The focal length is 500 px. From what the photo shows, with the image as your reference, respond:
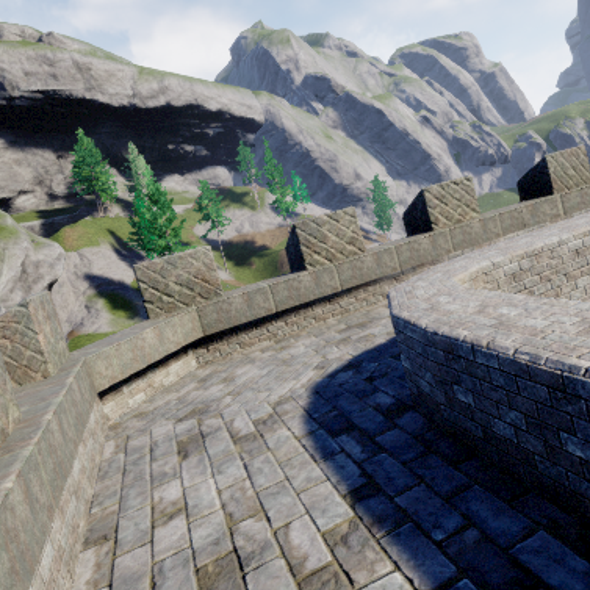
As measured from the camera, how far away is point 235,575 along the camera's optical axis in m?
3.61

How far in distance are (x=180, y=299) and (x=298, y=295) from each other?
211 cm

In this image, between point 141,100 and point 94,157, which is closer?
point 94,157

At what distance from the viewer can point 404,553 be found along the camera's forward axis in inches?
127

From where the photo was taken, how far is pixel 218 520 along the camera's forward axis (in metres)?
4.29

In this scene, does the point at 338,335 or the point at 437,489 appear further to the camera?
the point at 338,335

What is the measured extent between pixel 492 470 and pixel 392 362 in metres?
2.90

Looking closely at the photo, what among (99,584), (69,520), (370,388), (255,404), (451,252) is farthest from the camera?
(451,252)

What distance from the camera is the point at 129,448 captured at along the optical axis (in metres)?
6.45

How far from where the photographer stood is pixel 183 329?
8811 mm

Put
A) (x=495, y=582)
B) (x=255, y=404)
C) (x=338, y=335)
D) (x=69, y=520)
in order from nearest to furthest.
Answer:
(x=495, y=582), (x=69, y=520), (x=255, y=404), (x=338, y=335)

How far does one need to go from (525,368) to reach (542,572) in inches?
42.3

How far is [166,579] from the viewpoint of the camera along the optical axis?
377 cm

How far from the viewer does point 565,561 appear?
8.99 feet

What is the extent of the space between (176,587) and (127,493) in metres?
1.81

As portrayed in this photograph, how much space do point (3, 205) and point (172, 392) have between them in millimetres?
77822

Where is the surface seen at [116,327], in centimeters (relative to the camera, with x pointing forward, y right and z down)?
(5594, -1839, 316)

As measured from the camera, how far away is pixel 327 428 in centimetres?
533

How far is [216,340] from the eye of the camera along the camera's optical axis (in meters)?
9.38

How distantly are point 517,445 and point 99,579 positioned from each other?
3166mm

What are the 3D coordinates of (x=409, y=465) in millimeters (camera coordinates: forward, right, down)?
(4150, 952, 1372)

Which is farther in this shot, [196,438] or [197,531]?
[196,438]

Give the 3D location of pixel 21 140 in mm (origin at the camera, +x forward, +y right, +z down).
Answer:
(74094, -38300, -22306)
